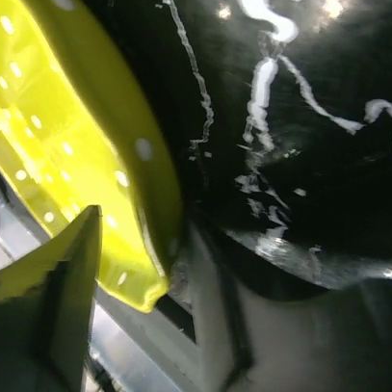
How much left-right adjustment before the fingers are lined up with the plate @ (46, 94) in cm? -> I'd say 4.2 cm to the left.
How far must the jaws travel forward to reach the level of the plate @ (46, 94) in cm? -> About 5.2 cm along the axis.
